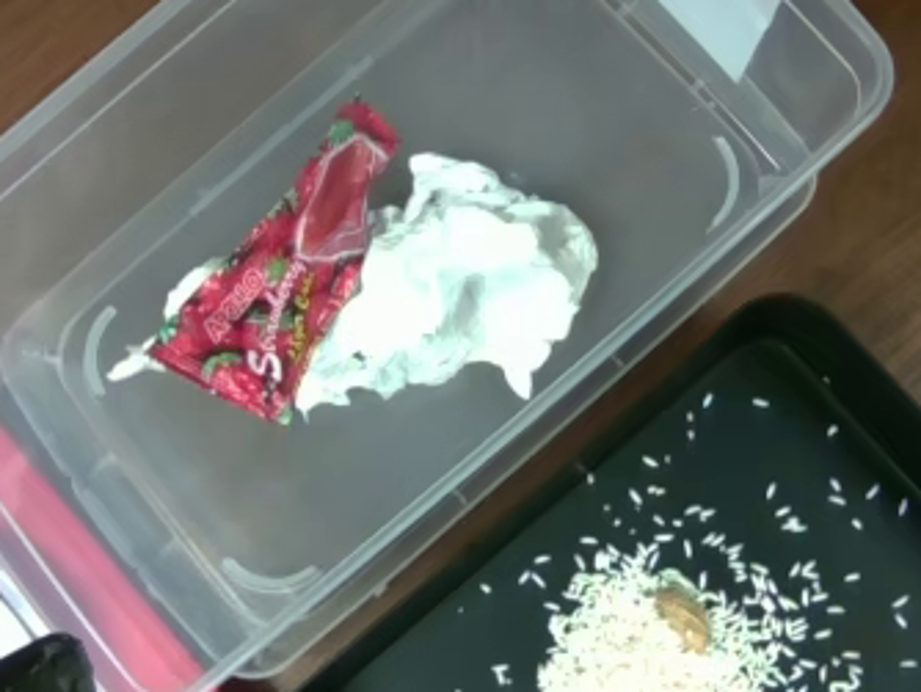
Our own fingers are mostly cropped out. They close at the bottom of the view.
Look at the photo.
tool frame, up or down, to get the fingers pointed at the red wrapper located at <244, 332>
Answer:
down
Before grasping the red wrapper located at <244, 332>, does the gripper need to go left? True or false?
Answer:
true
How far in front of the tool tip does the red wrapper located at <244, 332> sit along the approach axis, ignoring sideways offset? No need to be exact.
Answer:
24 cm
